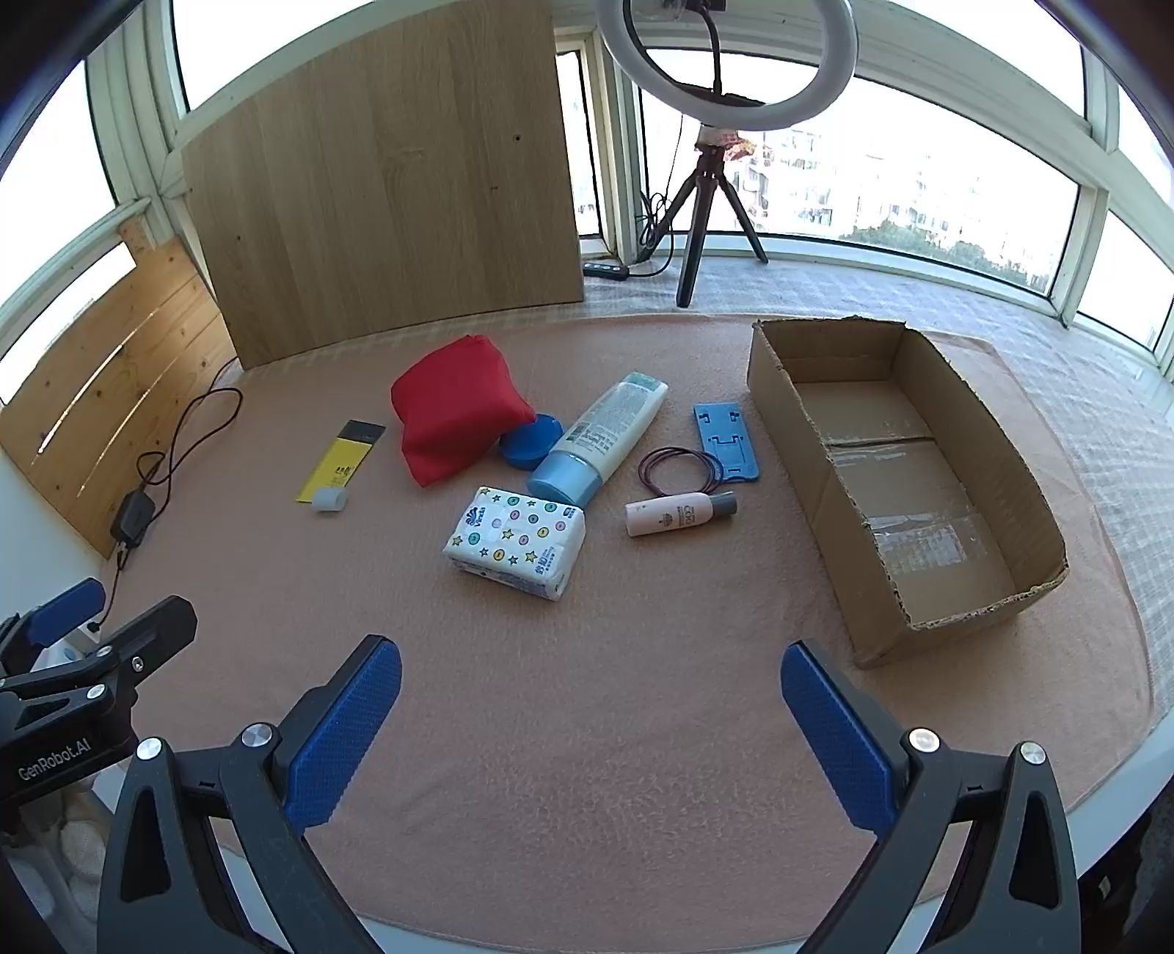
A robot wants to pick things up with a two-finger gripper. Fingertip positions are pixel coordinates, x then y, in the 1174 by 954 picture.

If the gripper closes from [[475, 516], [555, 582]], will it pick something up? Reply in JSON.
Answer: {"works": false, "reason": "finger_hits_object"}

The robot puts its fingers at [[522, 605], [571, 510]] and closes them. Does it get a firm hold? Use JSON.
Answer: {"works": true}

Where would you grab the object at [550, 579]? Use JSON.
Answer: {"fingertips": [[460, 596], [525, 492]]}

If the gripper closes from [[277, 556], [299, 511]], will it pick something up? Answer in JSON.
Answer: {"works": false, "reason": "misses"}

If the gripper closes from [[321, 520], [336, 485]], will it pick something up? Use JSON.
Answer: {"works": true}

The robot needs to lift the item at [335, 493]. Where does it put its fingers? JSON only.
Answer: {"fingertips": [[322, 520], [338, 484]]}

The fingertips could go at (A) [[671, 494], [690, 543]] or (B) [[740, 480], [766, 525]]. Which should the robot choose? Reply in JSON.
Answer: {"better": "A", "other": "misses"}

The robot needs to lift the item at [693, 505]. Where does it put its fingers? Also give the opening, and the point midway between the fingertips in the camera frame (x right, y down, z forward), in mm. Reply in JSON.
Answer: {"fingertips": [[616, 525], [741, 506]], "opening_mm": 84, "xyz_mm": [59, 4, 290]}

